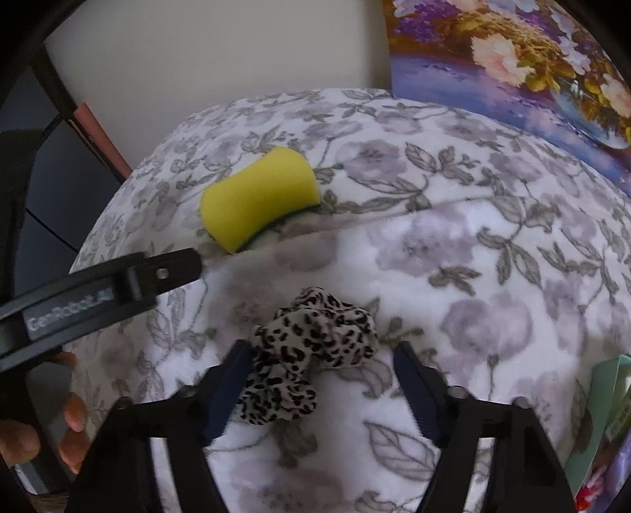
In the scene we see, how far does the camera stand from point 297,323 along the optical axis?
0.407 feet

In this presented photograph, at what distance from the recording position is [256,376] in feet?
0.395

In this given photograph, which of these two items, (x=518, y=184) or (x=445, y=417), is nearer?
(x=445, y=417)

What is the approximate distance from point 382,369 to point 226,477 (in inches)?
5.14

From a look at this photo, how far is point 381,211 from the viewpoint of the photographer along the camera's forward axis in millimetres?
178

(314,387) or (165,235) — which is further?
(165,235)

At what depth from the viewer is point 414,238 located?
155 mm

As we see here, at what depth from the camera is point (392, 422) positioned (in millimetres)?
115

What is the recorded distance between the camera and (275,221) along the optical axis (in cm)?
19.7

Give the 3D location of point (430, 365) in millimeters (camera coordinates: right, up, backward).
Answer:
(65, -51, -124)

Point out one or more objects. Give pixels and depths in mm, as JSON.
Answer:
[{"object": "leopard-print scrunchie", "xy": [311, 351], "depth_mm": 120}, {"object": "blanket", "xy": [453, 257], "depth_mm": 149}]

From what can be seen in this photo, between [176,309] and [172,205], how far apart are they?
157mm

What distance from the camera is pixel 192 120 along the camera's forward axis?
419mm

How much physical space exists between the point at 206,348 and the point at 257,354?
2.59 inches

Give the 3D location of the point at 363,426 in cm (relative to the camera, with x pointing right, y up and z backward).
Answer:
(2.5, -8.4, -11.8)

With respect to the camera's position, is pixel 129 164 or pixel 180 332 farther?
pixel 129 164

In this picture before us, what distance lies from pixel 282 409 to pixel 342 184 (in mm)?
179

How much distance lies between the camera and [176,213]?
24.6cm
